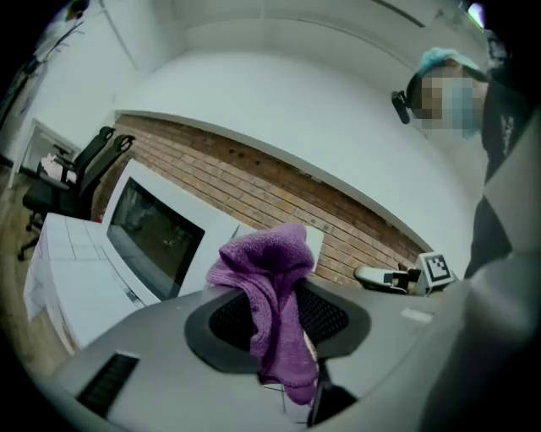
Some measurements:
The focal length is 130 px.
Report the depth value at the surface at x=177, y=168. 28.5 inches
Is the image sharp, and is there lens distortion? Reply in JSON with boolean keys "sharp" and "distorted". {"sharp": false, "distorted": true}
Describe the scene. A tilted wide-angle view shows a purple cloth held in front of the camera, above a grey surface. Behind it are a white unit with a dark panel, black office chairs and a wall that is part brick and part white. On the right is a person wearing a face mask and a blue head covering, with their face blurred out.
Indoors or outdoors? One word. Indoors
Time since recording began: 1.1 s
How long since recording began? 1.1 seconds
